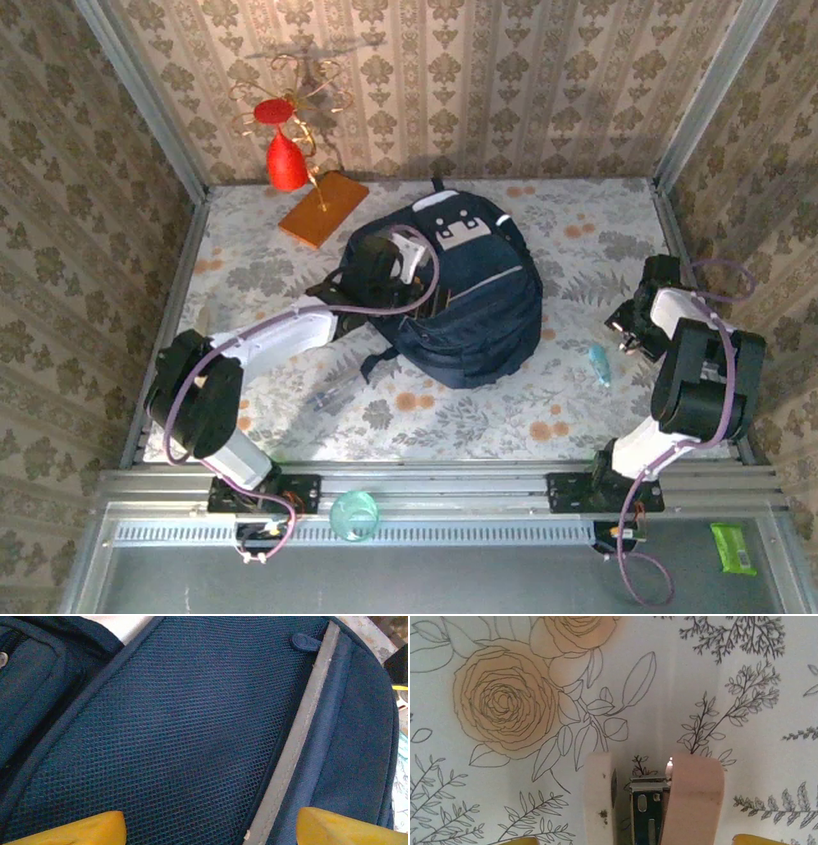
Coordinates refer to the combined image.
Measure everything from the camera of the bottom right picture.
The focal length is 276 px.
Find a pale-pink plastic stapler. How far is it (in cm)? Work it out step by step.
Position in the image: (695, 816)
Opposite edges: (586, 833), (714, 833)
Apparent span = 714 - 586 = 128 px
Physical span: about 3.7 cm
Distance = focal length * physical span / apparent span = 276 * 3.7 / 128 = 8.0 cm
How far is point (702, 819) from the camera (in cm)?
7.8
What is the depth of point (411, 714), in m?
0.100
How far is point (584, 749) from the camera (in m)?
0.100
